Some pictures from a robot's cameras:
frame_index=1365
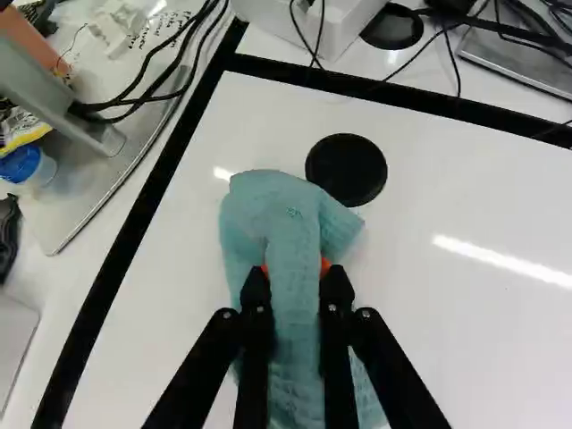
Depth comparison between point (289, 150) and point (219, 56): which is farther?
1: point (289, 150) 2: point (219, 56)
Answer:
2
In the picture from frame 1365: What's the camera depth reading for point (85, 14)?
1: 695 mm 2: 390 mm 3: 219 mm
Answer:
2
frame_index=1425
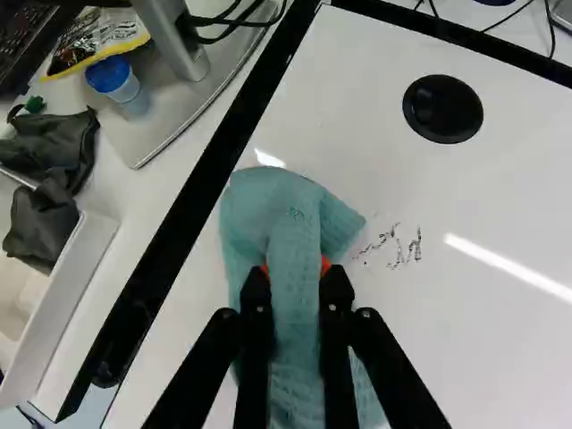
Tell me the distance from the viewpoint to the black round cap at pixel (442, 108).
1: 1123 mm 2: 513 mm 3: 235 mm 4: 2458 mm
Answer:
3
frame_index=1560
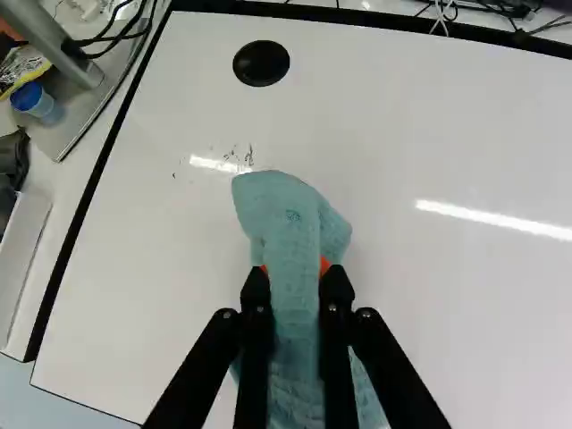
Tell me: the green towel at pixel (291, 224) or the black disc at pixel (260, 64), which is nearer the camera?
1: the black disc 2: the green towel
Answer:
2
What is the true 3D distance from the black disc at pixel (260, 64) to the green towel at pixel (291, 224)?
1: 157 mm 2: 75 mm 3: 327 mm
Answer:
3
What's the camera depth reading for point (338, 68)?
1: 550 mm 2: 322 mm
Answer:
2
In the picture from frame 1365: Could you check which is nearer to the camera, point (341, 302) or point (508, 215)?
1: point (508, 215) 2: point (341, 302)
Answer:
2
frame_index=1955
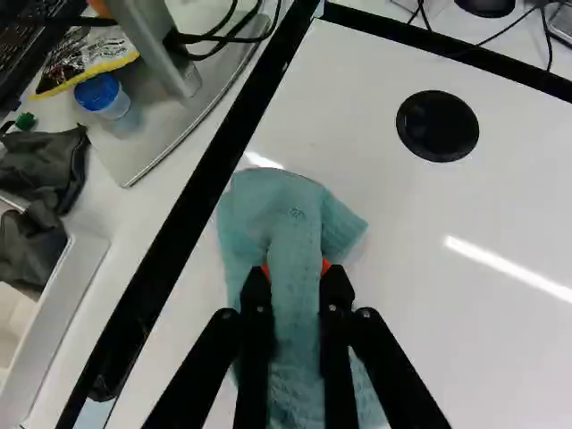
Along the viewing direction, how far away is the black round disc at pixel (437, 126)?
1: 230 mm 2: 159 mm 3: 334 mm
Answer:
1
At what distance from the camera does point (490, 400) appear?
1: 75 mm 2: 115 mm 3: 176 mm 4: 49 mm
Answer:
3
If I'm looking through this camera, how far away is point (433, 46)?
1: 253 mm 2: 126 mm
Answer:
1
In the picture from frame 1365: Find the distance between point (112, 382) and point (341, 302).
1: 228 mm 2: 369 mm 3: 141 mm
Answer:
1
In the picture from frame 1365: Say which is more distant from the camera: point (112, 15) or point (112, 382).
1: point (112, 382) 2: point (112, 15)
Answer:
2
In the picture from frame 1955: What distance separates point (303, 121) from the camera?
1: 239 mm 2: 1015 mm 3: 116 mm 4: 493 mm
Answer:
1
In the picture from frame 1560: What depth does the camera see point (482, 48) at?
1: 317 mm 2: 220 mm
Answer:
1
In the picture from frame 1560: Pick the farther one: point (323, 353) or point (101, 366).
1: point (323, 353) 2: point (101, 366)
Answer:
2
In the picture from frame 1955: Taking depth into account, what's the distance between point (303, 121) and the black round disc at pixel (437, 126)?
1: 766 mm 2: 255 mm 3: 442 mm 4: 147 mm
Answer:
4
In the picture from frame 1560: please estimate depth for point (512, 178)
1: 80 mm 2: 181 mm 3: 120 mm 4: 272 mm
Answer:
4
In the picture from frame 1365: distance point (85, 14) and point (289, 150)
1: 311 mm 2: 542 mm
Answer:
2
